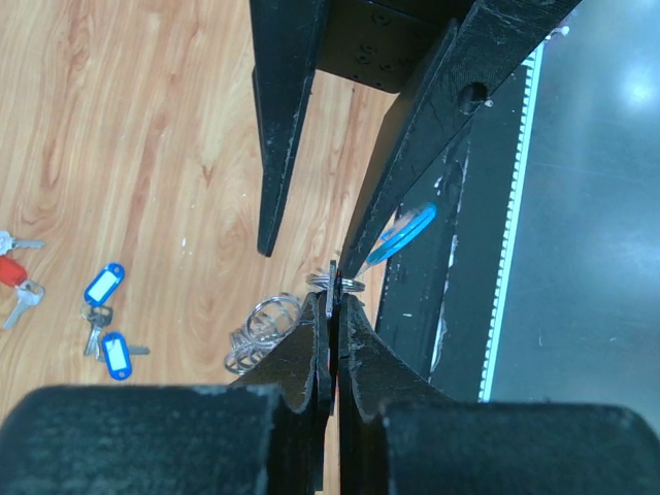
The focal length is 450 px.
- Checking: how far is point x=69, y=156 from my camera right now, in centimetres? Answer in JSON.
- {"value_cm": 46.4}
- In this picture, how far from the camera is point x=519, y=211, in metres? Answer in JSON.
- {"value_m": 0.483}
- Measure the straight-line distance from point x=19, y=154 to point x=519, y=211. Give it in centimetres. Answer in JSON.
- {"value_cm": 53.1}
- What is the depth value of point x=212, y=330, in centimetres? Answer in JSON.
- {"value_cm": 45.7}
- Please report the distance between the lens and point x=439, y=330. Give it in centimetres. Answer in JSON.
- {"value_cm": 46.5}
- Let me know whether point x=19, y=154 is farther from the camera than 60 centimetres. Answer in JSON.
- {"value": false}
